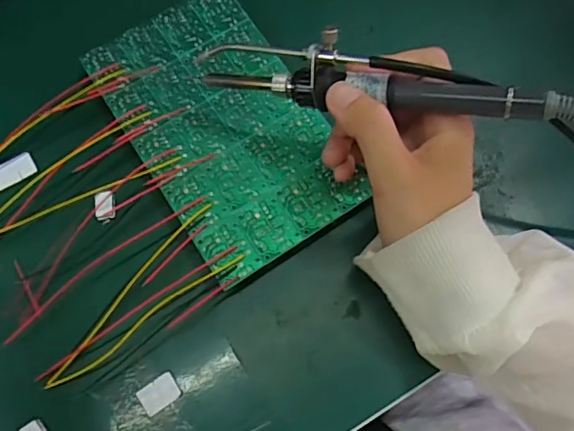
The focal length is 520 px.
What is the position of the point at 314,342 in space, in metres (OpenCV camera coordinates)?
(0.015, 0.069, 0.280)

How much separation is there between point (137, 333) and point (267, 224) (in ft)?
0.297

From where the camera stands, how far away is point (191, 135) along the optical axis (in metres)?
0.306

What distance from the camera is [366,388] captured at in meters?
0.272

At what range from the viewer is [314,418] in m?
0.269

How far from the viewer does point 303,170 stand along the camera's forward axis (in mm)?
296

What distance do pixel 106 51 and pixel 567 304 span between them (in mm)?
293

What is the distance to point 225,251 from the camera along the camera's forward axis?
28.2 centimetres

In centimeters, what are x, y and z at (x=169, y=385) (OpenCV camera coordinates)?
(-6.1, 8.9, 27.5)

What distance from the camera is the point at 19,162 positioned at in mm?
317

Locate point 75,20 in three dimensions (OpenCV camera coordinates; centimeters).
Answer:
(-14.3, -13.1, 35.5)

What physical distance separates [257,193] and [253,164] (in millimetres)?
18

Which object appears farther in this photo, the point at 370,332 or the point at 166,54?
the point at 166,54

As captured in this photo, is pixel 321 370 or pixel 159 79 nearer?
pixel 321 370

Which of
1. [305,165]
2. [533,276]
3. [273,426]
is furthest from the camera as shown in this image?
[305,165]

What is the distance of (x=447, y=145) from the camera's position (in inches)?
9.17

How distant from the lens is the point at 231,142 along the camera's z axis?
0.303 metres

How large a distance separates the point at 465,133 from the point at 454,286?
71mm

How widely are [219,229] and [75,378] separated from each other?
0.108 metres

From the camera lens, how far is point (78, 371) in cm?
27.6

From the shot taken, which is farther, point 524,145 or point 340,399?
point 524,145

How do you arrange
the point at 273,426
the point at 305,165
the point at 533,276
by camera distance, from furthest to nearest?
the point at 305,165 → the point at 273,426 → the point at 533,276

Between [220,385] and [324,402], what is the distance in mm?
55
